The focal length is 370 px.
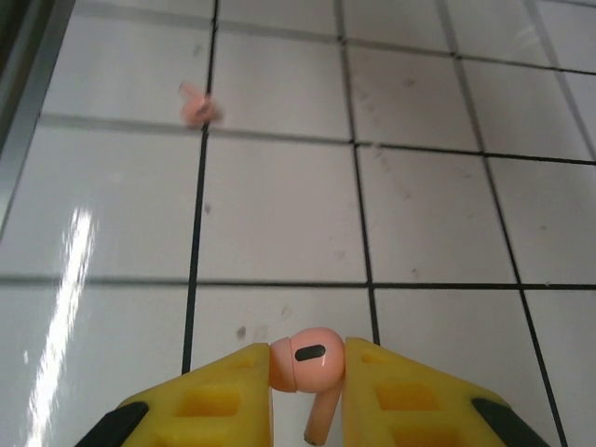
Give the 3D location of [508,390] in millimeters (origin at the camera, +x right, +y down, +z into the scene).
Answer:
(118, 91, 203)

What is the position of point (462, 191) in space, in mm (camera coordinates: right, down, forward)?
(114, -25, 253)

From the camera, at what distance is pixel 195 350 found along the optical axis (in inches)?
7.22

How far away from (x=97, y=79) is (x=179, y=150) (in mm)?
76

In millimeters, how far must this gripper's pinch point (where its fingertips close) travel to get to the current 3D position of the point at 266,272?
115

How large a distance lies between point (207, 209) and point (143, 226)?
3.6 centimetres

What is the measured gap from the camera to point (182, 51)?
0.852 ft

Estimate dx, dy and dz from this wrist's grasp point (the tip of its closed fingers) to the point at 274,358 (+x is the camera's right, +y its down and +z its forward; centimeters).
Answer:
(-0.8, -0.3, -0.5)

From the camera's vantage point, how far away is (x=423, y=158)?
0.848 feet

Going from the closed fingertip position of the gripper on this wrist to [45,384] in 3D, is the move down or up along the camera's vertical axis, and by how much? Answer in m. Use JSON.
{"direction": "down", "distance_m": 0.037}

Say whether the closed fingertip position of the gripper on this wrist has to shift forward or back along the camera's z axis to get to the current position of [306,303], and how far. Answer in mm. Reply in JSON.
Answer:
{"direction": "forward", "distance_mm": 110}

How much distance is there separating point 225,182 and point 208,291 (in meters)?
0.067

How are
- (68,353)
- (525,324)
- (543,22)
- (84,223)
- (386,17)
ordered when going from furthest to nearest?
1. (543,22)
2. (386,17)
3. (525,324)
4. (84,223)
5. (68,353)

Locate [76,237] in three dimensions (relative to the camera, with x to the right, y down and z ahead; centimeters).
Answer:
(-11.8, 0.5, 19.6)

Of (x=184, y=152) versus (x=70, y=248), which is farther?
(x=184, y=152)

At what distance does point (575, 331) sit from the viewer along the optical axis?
225mm

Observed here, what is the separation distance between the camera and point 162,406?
2.48 inches

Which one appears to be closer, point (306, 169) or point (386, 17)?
point (306, 169)

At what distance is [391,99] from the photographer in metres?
0.276

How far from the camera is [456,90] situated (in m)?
0.293

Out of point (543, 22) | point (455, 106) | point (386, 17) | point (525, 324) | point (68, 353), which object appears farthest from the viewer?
point (543, 22)

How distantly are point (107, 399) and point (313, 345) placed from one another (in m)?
0.132

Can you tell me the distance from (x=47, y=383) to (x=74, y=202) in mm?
93

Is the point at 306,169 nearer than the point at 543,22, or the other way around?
the point at 306,169

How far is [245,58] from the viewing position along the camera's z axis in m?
0.268

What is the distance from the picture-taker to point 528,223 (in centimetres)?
25.2

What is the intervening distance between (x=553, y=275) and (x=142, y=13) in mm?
340
